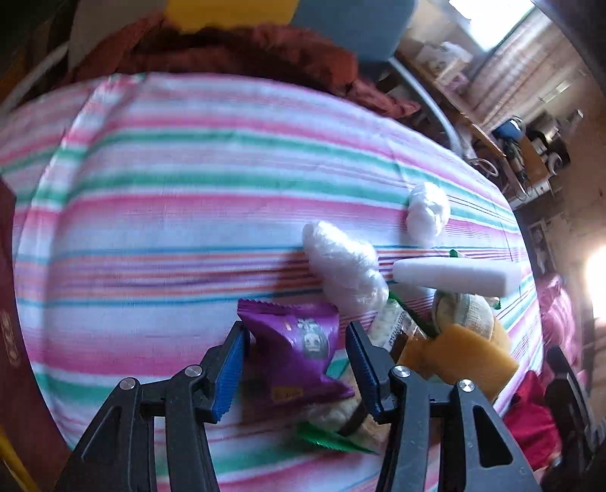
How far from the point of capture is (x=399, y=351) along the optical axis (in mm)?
133

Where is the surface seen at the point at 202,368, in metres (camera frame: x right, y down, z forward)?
(-0.035, 0.038, 0.075)

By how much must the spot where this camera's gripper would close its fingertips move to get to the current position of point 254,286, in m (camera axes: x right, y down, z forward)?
(-0.025, -0.022, 0.003)

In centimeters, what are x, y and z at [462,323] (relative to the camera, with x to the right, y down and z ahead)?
(13.1, 4.7, 14.8)

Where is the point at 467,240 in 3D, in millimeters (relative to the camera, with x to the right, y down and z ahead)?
(228, -32, 251)

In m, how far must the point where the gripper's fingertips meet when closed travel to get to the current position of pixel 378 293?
0.05

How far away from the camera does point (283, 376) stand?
0.10 m

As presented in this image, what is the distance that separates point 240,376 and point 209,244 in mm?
78

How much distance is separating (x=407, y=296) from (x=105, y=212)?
0.23 meters

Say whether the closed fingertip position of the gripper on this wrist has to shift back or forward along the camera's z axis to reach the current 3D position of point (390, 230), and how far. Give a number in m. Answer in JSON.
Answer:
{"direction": "forward", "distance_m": 0.062}

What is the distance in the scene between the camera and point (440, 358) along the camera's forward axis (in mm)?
126

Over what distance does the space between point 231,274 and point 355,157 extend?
6.54 inches

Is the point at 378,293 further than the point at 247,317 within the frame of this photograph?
Yes

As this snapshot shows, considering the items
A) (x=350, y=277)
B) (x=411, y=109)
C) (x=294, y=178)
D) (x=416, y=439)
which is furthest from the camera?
(x=411, y=109)

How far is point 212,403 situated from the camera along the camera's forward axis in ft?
0.21

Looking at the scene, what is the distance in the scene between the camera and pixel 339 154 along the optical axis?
20.1 centimetres

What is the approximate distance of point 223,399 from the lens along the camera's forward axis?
0.07m

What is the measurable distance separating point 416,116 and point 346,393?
65.3 centimetres

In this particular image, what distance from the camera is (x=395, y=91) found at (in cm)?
84.7

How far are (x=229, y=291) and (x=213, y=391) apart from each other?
0.220 feet

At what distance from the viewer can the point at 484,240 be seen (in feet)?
0.91

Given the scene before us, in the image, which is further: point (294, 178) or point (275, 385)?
point (294, 178)

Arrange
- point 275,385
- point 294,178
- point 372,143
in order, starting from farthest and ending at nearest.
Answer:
point 372,143
point 294,178
point 275,385

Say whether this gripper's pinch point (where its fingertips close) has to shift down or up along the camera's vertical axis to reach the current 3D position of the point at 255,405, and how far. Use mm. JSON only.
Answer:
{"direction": "down", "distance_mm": 43}

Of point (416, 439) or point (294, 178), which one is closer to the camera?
point (416, 439)

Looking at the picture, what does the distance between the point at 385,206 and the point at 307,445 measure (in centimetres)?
20.2

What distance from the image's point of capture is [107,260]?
103 mm
